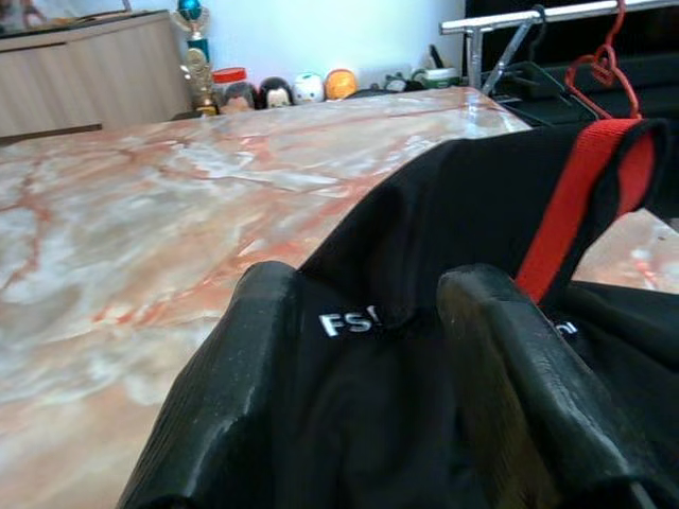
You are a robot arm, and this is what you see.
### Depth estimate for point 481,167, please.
Depth: 18.8cm.

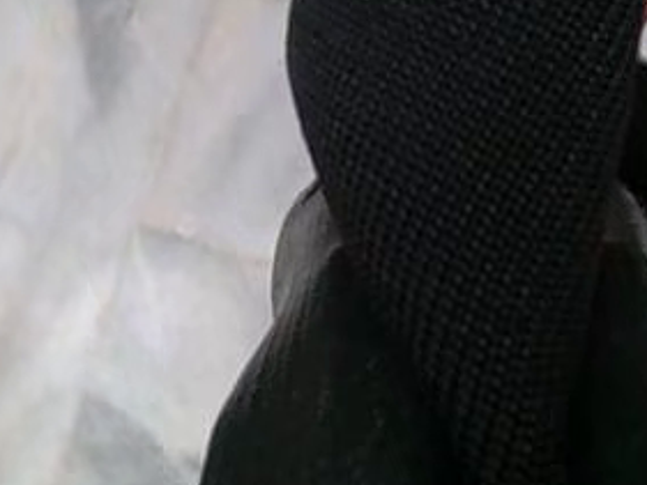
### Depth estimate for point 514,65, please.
Depth: 6.0cm.

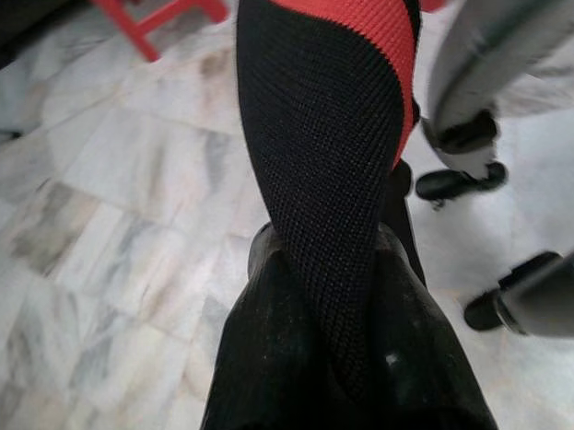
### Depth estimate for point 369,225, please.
Depth: 6.3cm.

